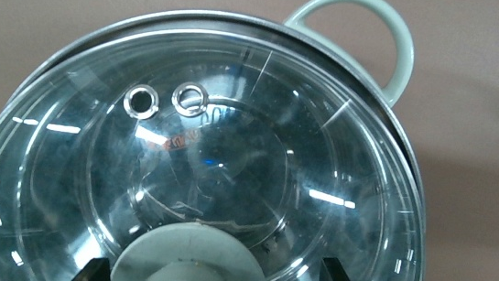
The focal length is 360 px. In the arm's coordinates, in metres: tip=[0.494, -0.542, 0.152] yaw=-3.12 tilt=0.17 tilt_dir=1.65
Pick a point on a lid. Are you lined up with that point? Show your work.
Lid: at (189, 209)
Going straight down, the gripper lands at: (215, 265)
Offset right in the picture ≈ -0.015 m
Offset up in the picture ≈ 0.013 m
Picture right, in the arm's axes = (cos(yaw), sin(yaw)) = (cos(-3.12), sin(-3.12)) = (-1.000, -0.022)
Picture up, in the arm's axes = (-sin(yaw), cos(yaw)) = (0.022, -1.000)
Move = offset right × picture right + offset up × picture up = -0.015 × (-1.000, -0.022) + 0.013 × (0.022, -1.000) = (0.015, -0.013) m
New position = tip + move = (0.494, -0.542) + (0.015, -0.013) = (0.509, -0.555) m
Length of the move = √(0.015² + (-0.013)²) = 0.01985 m
Lined up (within 0.02 m)? 0.01985 < 0.02, so yes
